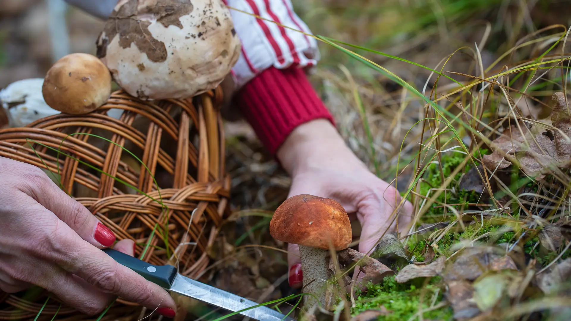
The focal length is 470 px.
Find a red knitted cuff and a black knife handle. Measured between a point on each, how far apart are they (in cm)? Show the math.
Red knitted cuff: at (279, 104), depth ≈ 47.6 cm
Black knife handle: at (145, 268), depth ≈ 33.9 cm
Offset in the image plane ≈ 16.5 cm
Depth offset = 47.6 - 33.9 = 13.7 cm
Total distance = √(offset in the image plane² + depth offset²) = √(16.5² + 13.7²) = 21.4 cm
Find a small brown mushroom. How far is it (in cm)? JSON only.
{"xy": [313, 237], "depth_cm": 29.5}
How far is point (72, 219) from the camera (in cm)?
32.9
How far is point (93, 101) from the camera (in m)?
0.350
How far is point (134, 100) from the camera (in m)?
0.372
